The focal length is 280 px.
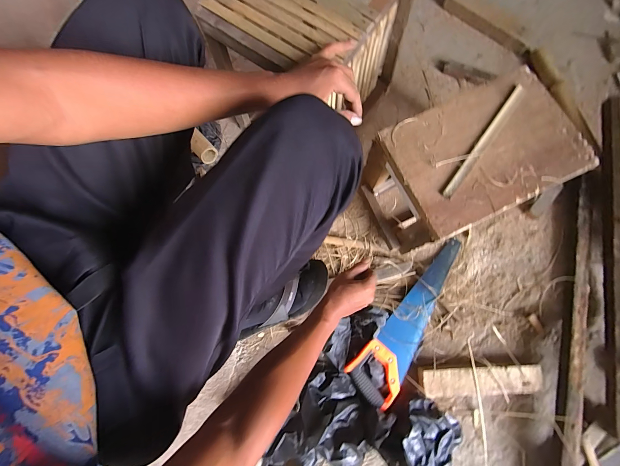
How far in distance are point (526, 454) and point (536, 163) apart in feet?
2.01

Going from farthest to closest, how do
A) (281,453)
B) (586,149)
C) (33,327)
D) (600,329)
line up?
(600,329) > (281,453) > (586,149) > (33,327)

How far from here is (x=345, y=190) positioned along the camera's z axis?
30.3 centimetres

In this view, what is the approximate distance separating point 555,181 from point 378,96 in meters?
0.46

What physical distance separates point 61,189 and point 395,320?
2.107 feet

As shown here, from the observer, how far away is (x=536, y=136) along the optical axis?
502mm

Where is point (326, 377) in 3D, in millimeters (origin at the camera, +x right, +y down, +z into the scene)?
(36, 320, 620)

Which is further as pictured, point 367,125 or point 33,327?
point 367,125

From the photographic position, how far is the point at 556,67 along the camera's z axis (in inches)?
30.54

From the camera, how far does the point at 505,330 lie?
0.65 metres

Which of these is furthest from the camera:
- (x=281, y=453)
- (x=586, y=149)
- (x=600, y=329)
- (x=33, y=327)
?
(x=600, y=329)

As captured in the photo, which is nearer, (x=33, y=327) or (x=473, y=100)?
(x=33, y=327)

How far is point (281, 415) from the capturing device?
0.34m

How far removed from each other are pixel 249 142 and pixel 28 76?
0.561ft

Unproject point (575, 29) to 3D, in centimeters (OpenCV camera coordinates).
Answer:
(78.3, -60.1, 82.2)

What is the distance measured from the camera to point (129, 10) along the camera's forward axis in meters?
0.33

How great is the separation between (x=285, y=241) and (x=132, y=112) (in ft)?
0.65

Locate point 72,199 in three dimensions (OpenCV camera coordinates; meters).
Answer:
(-0.290, -0.040, 0.340)

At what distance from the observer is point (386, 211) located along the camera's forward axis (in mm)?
698

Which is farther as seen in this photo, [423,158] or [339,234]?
[339,234]

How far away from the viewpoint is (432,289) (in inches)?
25.75

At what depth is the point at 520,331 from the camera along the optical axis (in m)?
0.66

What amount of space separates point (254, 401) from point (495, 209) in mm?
483
